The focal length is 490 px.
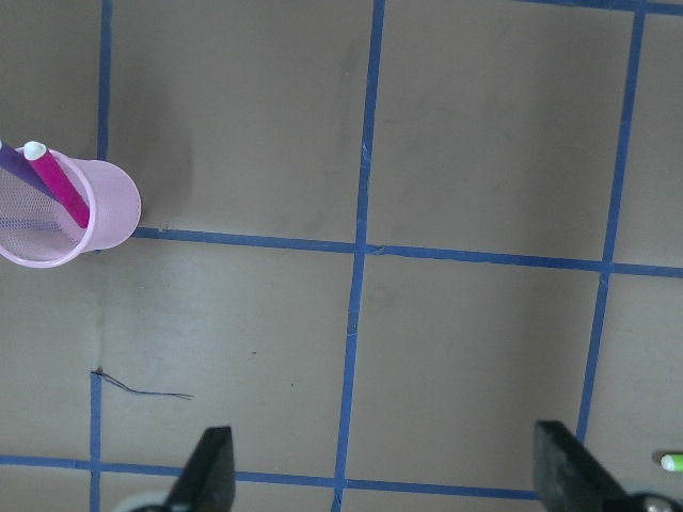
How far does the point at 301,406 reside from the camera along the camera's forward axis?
1.613 ft

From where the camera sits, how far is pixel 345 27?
1.470ft

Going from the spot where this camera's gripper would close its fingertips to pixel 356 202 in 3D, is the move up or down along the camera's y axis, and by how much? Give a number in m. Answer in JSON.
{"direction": "up", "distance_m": 0.108}

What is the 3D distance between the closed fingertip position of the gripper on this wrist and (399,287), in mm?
322

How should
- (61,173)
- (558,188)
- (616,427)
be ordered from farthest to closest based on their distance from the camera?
1. (616,427)
2. (558,188)
3. (61,173)

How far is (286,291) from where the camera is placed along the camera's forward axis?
47.7cm

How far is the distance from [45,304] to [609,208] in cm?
55.1

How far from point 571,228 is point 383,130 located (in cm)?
20.3

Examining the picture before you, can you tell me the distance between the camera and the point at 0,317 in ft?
1.561

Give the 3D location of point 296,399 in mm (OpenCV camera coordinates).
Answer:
(-51, 146, 491)

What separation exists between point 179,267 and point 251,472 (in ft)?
0.721

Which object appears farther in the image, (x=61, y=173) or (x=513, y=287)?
(x=513, y=287)

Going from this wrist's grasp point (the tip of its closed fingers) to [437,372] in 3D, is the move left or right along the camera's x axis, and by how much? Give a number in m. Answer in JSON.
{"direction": "right", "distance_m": 0.078}

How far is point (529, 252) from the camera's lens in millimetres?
476

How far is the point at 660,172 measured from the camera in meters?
0.468

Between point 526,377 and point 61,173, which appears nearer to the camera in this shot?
point 61,173

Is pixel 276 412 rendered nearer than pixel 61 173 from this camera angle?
No

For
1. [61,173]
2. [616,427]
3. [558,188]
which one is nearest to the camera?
[61,173]

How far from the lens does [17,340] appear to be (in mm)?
479

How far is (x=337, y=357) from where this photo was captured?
0.486 metres

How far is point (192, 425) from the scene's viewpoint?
492mm

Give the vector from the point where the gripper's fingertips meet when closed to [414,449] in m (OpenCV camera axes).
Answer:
(0.057, 0.139, 0.339)

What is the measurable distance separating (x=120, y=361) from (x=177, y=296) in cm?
8.8

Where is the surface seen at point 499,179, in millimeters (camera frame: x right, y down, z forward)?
(144, -69, 467)

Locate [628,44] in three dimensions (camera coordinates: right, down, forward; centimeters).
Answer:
(25.9, -19.3, 45.3)

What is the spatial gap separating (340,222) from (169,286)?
0.579 ft

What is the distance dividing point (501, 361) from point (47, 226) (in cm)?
44.5
